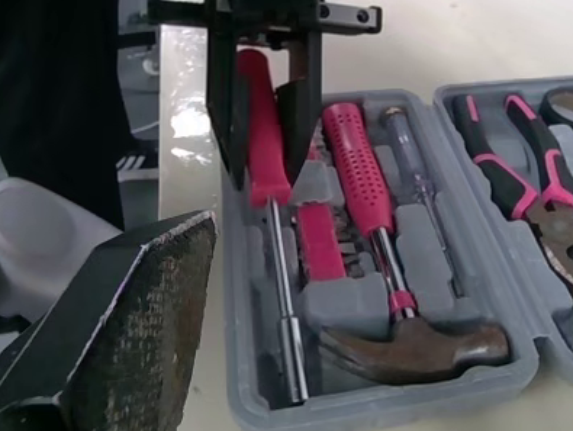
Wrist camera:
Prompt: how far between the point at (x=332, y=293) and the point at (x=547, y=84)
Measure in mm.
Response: 205 mm

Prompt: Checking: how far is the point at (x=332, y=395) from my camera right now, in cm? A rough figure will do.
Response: 22 cm

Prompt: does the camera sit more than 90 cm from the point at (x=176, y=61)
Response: no

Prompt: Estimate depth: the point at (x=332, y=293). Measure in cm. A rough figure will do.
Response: 25 cm

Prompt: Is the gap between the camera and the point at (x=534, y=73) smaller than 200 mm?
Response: no

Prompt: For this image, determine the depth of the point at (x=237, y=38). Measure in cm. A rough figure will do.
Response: 25 cm

